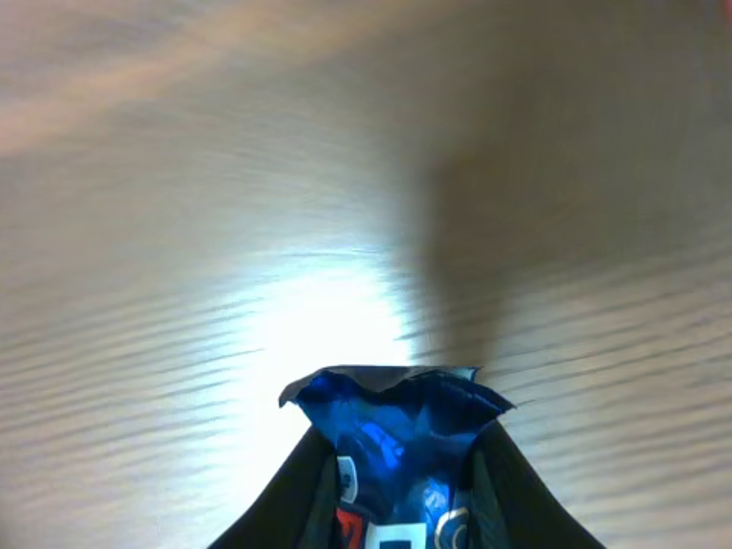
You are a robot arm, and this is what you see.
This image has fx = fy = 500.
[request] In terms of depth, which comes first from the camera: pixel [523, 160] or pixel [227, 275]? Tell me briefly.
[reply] Pixel [523, 160] is the nearer one.
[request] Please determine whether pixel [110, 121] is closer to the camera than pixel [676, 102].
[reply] no
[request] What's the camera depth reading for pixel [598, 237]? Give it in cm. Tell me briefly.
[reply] Maybe 11.7 cm.
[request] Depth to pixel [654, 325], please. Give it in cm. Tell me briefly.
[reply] The camera is 12.0 cm from pixel [654, 325].
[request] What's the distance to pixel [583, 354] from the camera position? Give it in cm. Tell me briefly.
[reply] It's roughly 12.6 cm from the lens.
